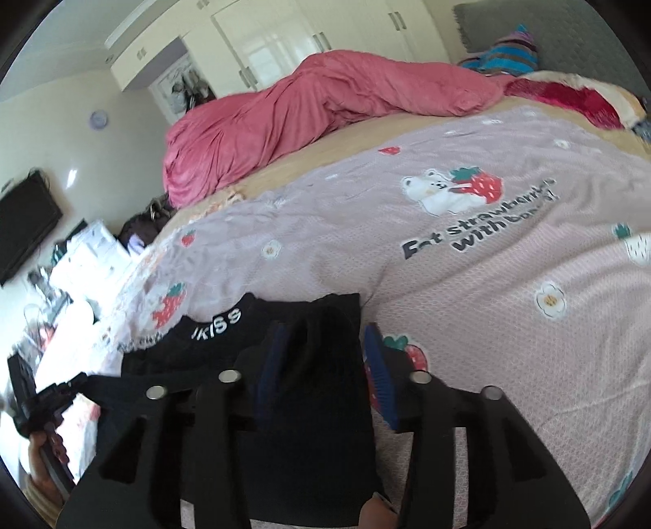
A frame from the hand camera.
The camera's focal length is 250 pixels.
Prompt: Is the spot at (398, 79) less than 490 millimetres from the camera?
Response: no

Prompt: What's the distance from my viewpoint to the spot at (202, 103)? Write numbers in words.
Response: two thousand three hundred seventy-three millimetres

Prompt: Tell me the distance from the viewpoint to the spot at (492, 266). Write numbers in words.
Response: one hundred ninety-nine millimetres

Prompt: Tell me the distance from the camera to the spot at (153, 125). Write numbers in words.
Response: two thousand two hundred fourteen millimetres

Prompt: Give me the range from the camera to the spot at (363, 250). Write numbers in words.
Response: three hundred one millimetres

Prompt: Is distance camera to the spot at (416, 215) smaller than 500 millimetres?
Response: yes

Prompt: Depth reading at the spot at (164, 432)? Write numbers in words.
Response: forty-eight millimetres

